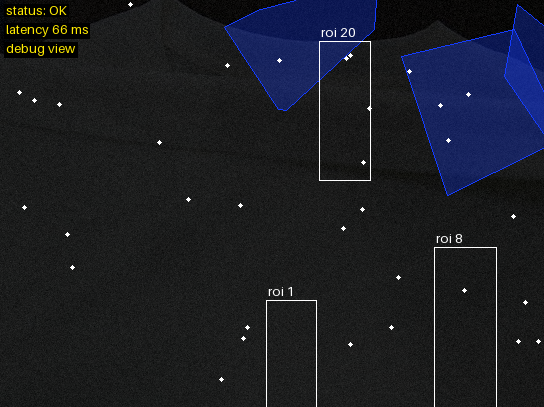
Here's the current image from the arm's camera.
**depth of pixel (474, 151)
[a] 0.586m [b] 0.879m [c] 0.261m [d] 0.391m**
[c] 0.261m

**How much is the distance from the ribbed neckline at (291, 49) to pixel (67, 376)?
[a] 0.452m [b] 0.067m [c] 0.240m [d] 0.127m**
[c] 0.240m

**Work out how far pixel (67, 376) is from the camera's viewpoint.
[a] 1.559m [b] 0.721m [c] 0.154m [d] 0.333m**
[d] 0.333m

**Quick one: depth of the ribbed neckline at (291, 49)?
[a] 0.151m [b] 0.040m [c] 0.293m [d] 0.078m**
[c] 0.293m

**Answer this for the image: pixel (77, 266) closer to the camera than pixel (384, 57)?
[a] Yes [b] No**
[b] No

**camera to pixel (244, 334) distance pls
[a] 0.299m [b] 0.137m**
[a] 0.299m

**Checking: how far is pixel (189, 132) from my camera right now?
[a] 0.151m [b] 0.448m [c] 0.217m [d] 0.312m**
[d] 0.312m

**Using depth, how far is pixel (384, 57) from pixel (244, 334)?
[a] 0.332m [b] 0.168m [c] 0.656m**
[b] 0.168m

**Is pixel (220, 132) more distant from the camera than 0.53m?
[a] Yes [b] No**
[b] No

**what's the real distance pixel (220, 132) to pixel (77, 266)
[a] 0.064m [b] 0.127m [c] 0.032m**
[b] 0.127m

